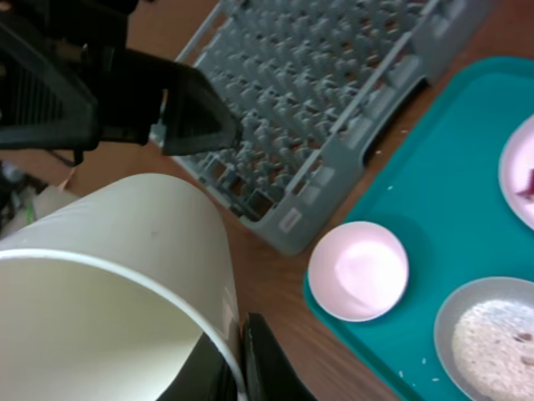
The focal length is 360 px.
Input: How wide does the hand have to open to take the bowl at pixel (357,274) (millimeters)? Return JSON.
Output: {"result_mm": 117}
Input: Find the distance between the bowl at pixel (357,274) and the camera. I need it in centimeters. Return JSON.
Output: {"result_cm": 45.1}
